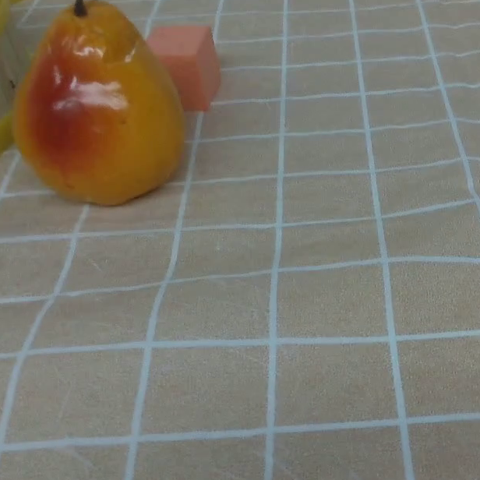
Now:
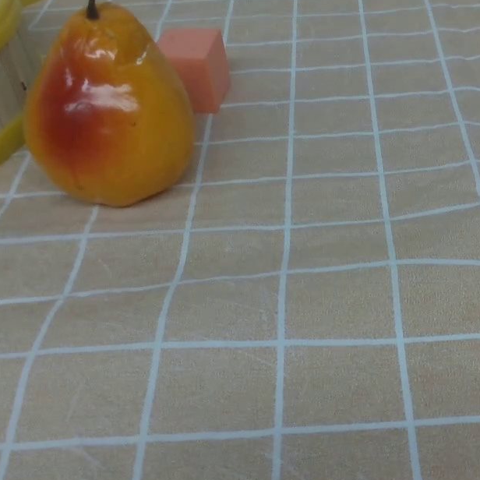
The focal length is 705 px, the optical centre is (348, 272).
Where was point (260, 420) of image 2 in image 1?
[252, 419]
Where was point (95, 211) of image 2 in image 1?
[85, 210]
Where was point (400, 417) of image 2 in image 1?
[393, 415]
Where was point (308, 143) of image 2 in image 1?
[300, 141]
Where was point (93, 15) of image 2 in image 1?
[81, 12]
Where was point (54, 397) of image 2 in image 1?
[45, 398]
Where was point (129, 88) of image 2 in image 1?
[118, 85]
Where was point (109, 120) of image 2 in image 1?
[98, 118]
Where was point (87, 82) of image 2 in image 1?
[76, 79]
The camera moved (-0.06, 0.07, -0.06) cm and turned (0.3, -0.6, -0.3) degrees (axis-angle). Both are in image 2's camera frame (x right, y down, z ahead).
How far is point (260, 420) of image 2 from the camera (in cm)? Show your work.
In image 1: (252, 419)
Lens distortion: small
With the camera's turn undone = (252, 419) rotated by (-0.3, 0.6, 0.3) degrees = (259, 422)
Disparity in y = 422 − 420 = 2 px, too small to triangulate
Depth ≈ 26.0 cm
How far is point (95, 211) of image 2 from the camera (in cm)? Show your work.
In image 1: (85, 210)
Lens distortion: small
With the camera's turn undone = (85, 210) rotated by (-0.3, 0.6, 0.3) degrees = (94, 213)
Disparity in y = 213 − 211 = 2 px, too small to triangulate
Depth ≈ 36.1 cm
